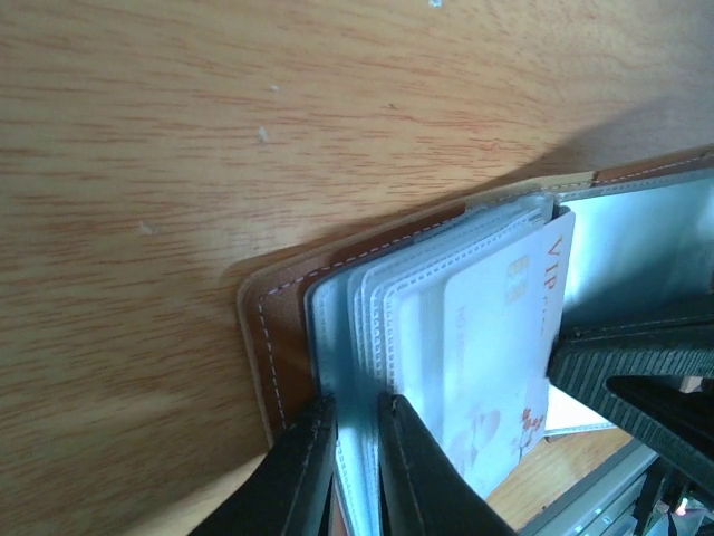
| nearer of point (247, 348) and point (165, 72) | Point (165, 72). |
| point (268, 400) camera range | 9 cm. |
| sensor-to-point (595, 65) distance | 12 cm. |
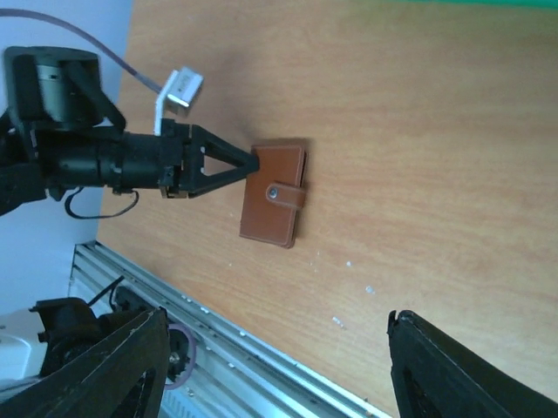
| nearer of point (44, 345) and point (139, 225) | Point (44, 345). |
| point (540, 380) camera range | 22 cm. |
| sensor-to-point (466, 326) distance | 25 cm. |
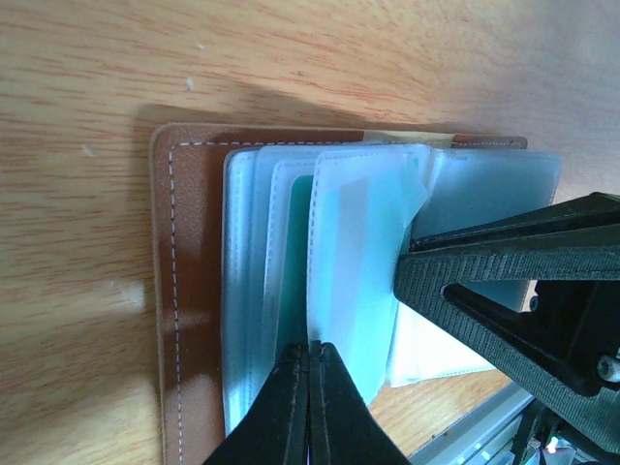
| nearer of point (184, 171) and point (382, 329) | Point (184, 171). |
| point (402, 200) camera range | 11 cm. |
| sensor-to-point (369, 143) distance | 11 cm. |
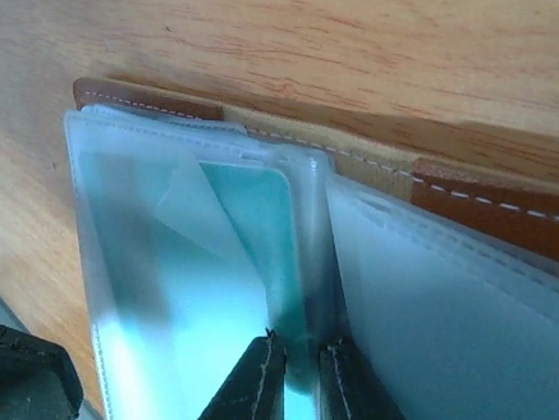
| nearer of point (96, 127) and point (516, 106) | Point (516, 106). |
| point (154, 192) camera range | 10 cm. |
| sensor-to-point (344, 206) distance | 7 cm. |
